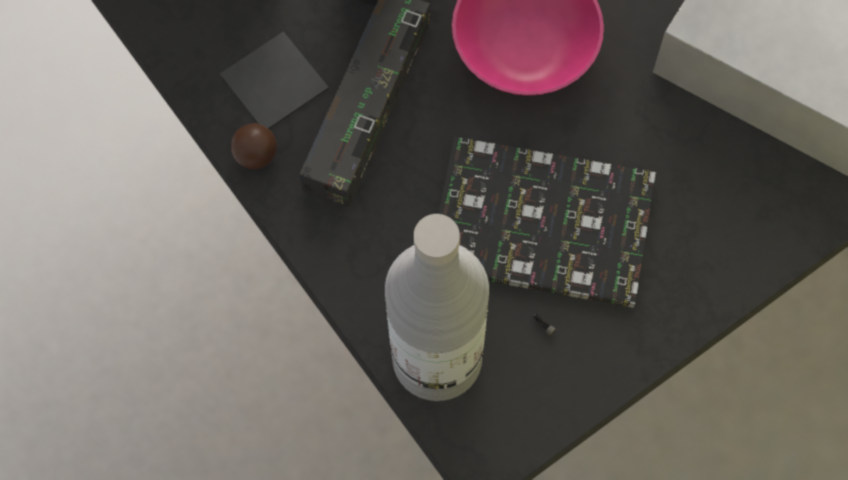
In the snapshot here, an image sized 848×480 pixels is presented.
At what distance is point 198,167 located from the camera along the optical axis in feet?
6.494

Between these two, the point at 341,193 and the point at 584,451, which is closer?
the point at 341,193

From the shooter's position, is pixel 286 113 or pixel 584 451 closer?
pixel 286 113

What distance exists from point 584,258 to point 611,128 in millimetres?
131

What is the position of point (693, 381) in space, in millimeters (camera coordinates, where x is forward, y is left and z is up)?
(1874, -339, -178)

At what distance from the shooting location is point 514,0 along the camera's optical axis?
1365mm

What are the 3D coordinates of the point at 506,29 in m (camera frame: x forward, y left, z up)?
(1.361, -0.075, 0.192)

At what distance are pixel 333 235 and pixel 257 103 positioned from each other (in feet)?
0.474

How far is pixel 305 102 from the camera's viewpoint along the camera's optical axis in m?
1.340

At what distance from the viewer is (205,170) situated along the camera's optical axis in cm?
197.8

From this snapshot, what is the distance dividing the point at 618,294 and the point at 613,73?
8.42 inches

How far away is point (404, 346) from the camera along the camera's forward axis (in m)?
1.123

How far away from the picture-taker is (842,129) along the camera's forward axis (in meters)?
1.250

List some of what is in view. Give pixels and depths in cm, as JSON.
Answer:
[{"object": "box", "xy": [365, 100], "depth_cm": 129.8}, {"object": "book", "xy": [550, 219], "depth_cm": 128.9}]

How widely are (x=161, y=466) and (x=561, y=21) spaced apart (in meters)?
0.817

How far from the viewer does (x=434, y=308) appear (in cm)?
104.8

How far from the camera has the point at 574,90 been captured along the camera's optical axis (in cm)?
134.4
